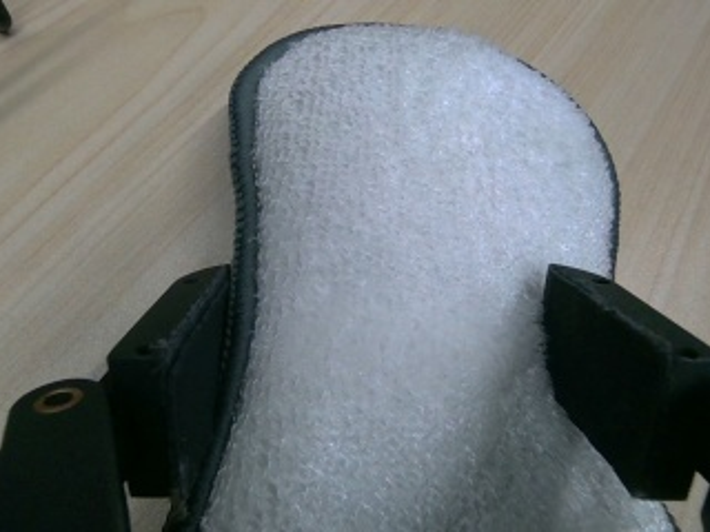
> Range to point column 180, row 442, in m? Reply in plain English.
The distance from the camera to point column 180, row 442 is 0.066m.
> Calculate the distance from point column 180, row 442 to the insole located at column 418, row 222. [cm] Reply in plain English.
The Euclidean distance from point column 180, row 442 to the insole located at column 418, row 222 measures 6.0cm.
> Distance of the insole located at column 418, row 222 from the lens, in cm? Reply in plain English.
The estimated depth of the insole located at column 418, row 222 from the camera is 10.0cm.
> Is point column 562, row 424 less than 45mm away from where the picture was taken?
No
